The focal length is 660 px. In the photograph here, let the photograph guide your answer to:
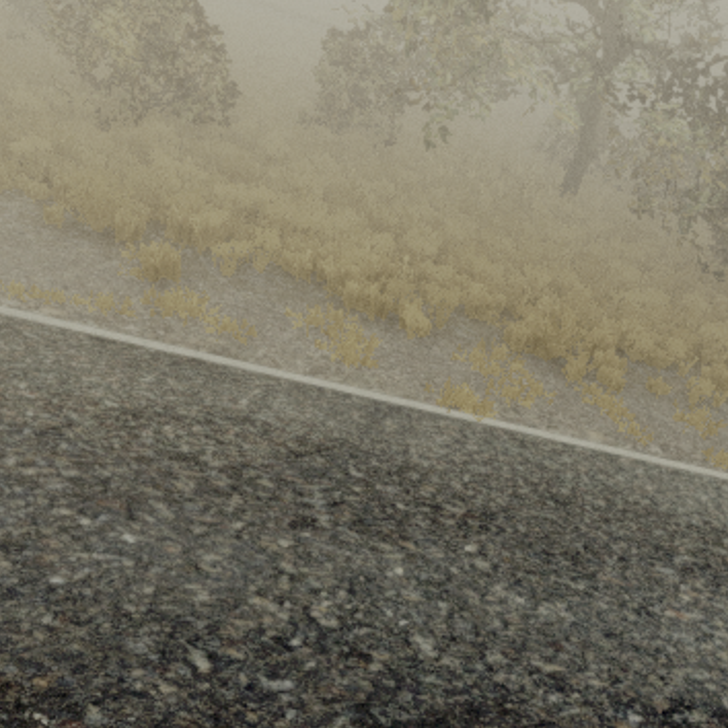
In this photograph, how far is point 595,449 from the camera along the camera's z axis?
267 inches

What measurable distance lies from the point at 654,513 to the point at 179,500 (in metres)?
4.22

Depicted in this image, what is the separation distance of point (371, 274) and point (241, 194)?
104 inches

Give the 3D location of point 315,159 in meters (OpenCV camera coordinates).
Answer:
(-0.88, -4.07, 14.08)

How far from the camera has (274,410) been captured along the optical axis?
6.07 metres

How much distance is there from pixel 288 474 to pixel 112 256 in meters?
4.64

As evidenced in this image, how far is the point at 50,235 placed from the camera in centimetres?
870

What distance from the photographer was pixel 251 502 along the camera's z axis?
4.86m

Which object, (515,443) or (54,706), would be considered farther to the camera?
(515,443)

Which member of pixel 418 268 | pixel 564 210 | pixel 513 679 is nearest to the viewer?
pixel 513 679

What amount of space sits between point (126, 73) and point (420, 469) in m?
11.0

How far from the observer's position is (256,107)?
55.2ft

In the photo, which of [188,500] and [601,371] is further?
[601,371]

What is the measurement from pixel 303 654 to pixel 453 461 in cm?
258

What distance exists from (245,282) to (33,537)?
5.10 meters

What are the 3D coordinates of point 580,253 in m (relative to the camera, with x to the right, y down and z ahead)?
(4.42, -2.17, 13.10)

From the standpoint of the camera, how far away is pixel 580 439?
696 centimetres

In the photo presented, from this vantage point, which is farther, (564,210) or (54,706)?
(564,210)

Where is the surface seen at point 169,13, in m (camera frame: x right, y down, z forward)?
(-3.37, -6.20, 13.06)

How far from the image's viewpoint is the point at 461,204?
44.0 ft

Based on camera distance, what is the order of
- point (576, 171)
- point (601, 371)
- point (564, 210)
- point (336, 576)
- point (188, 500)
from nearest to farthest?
point (336, 576)
point (188, 500)
point (601, 371)
point (564, 210)
point (576, 171)

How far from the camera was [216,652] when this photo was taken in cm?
369

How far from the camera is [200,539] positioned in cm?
444
